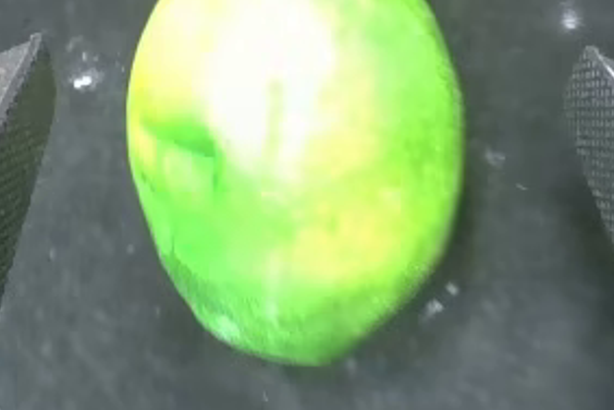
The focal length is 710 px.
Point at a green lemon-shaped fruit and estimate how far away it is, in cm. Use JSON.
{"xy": [297, 121], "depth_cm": 11.1}
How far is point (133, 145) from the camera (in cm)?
12.9
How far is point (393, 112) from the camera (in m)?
0.11
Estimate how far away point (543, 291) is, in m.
0.16
